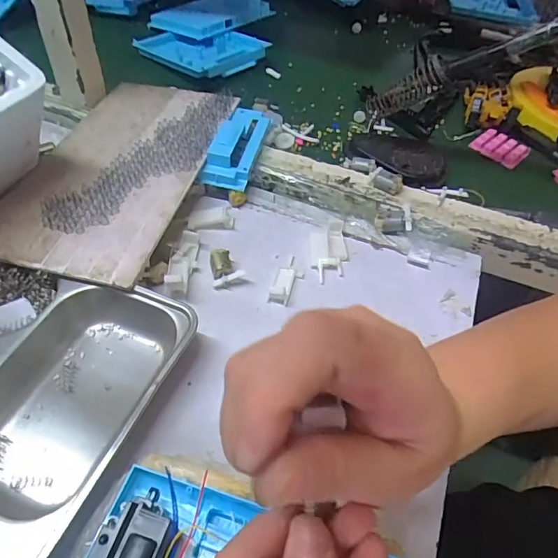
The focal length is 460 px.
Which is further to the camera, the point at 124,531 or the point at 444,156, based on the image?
the point at 444,156

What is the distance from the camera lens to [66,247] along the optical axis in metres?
0.37

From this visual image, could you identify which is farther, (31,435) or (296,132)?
(296,132)

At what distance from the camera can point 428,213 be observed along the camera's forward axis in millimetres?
469

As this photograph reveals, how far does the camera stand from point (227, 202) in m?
0.48

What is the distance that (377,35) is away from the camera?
743 mm

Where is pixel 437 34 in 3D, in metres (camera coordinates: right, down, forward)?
(0.265, -0.408, 0.772)

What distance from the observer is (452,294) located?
0.42 meters

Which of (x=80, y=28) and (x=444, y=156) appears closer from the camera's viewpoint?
(x=80, y=28)

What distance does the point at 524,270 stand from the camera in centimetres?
46.2

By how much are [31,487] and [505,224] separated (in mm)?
462

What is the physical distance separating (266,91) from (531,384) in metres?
0.51

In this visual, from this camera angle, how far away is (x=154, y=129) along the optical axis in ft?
1.56

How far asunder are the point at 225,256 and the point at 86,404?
0.543 ft

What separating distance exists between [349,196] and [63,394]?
0.32 m

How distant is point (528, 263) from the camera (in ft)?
1.49

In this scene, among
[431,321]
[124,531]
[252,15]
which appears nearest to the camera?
[124,531]

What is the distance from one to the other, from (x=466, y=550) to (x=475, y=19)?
2.657ft

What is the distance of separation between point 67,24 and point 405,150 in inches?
14.97

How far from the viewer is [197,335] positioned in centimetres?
37.5

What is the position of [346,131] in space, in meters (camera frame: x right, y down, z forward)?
(0.083, -0.183, 0.572)

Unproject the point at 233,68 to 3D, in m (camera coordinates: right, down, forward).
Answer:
(-0.062, -0.290, 0.635)

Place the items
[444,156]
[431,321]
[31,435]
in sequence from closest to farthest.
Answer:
[31,435] < [431,321] < [444,156]
